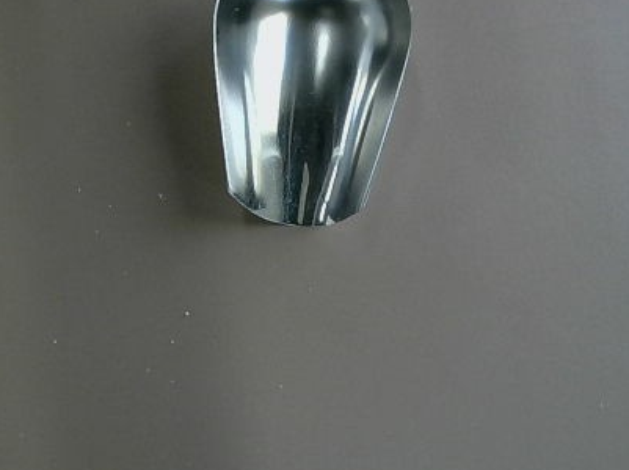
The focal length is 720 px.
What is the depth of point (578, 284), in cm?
38.1
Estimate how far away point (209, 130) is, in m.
0.390
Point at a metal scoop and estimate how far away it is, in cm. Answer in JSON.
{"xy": [311, 25], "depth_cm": 37.0}
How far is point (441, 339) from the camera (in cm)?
37.8
